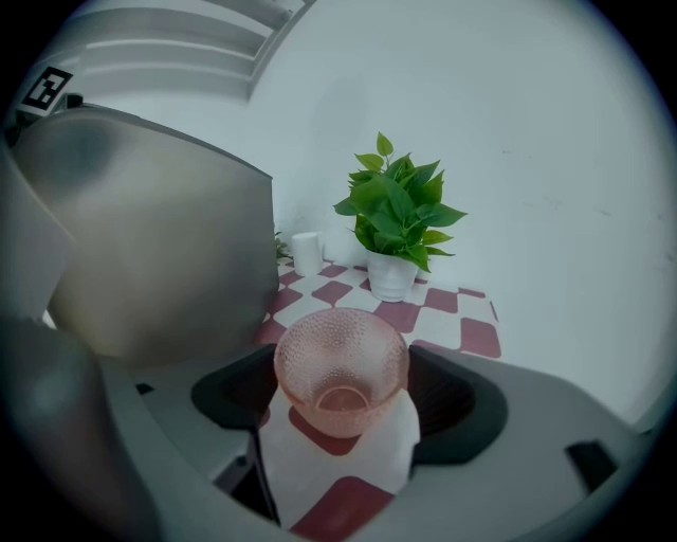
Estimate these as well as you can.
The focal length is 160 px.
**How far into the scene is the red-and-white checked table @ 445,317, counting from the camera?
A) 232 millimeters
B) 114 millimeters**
A)

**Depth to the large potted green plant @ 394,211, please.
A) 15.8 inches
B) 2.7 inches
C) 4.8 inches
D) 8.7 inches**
D)

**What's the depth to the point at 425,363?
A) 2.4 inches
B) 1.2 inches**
A)

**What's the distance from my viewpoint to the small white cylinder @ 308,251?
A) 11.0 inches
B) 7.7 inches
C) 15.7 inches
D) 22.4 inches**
C)

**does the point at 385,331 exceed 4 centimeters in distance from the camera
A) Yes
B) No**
A)

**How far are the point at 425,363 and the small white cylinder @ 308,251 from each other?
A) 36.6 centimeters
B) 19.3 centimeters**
A)

